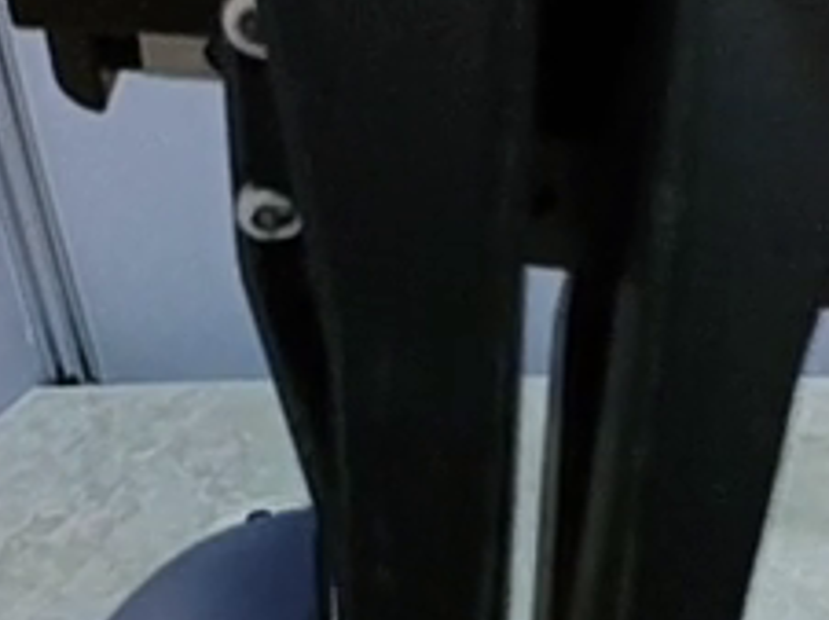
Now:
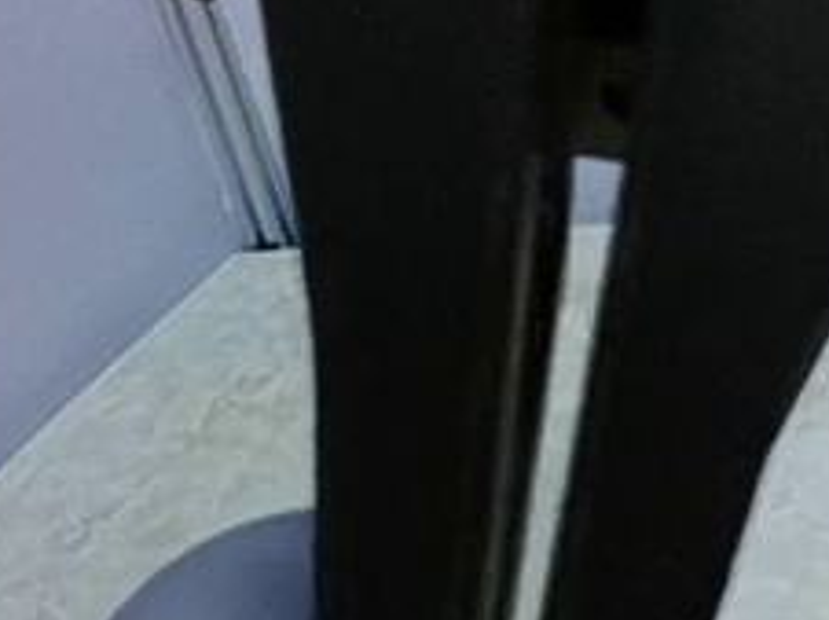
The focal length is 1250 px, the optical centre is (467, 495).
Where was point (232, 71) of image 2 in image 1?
[43, 206]
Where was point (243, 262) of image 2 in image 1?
[41, 396]
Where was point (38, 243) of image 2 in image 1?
out of view
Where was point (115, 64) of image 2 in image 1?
out of view
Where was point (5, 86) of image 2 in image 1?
out of view
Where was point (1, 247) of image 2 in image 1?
out of view
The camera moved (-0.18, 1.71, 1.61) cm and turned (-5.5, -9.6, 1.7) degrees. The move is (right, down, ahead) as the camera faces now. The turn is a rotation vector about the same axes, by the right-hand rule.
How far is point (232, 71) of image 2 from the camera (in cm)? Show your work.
Match in image 1: (43, 206)
Lens distortion: too large to triangulate
Depth ≈ 86.6 cm
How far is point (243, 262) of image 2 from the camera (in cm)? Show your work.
Match in image 1: (41, 396)
Lens distortion: too large to triangulate
Depth ≈ 85.6 cm
